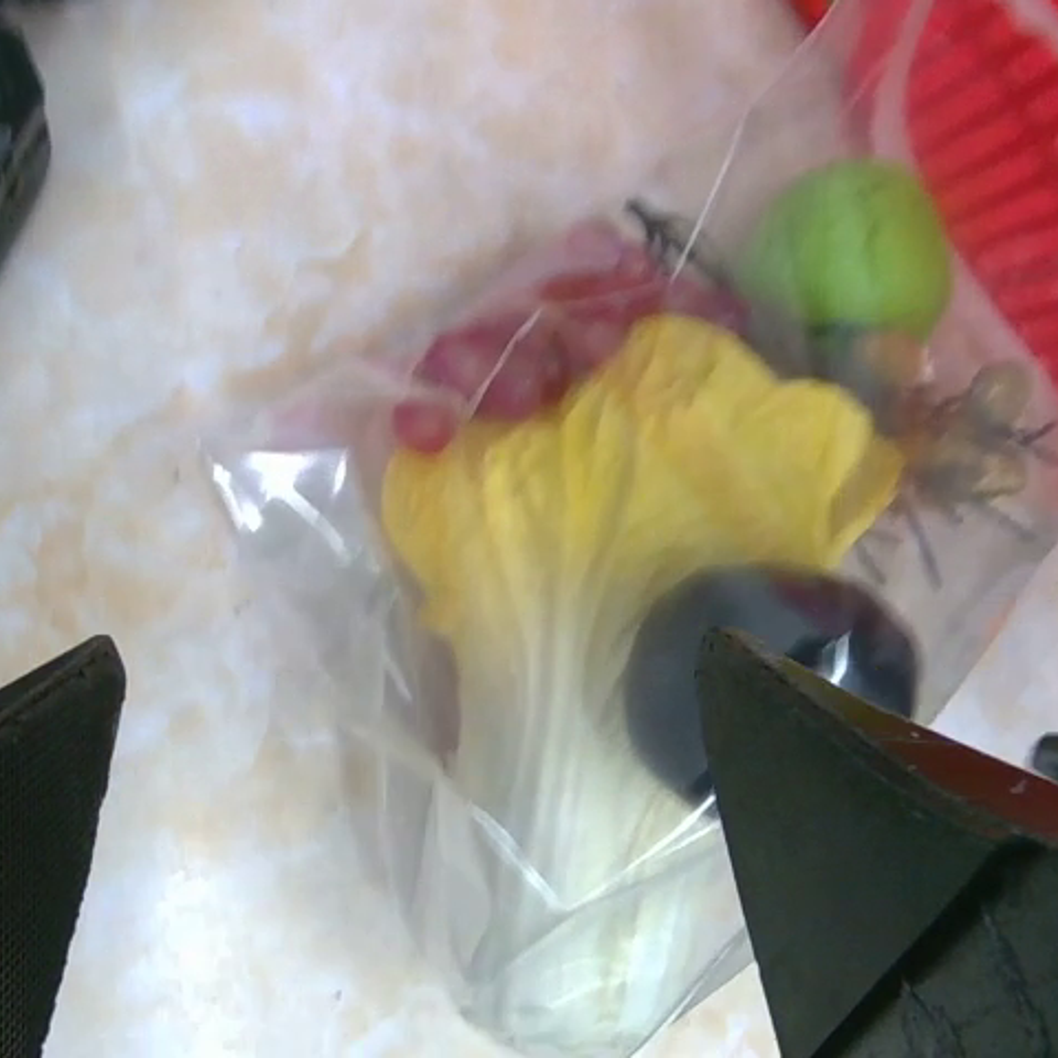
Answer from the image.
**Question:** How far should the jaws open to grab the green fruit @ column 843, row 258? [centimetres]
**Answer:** 6.3 cm

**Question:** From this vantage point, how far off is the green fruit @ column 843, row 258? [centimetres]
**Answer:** 30.5 cm

